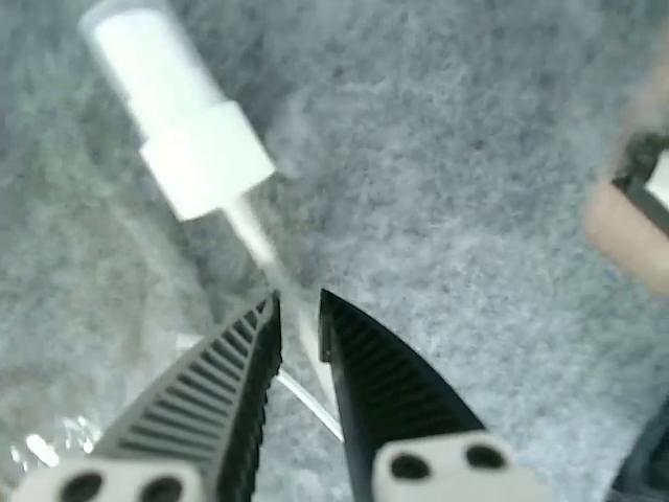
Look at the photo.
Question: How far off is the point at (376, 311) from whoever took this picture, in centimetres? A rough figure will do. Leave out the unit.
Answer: 14

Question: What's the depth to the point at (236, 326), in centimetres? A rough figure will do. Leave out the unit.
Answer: 11

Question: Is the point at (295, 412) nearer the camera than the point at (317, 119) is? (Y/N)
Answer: N

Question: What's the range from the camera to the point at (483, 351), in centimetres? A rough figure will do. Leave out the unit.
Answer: 15

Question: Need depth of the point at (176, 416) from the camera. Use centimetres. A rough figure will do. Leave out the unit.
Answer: 9

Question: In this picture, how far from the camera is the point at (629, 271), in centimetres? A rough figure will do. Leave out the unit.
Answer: 13

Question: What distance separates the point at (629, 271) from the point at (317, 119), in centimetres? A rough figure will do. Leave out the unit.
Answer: 10

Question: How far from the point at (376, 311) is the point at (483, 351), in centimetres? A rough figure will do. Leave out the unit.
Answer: 4

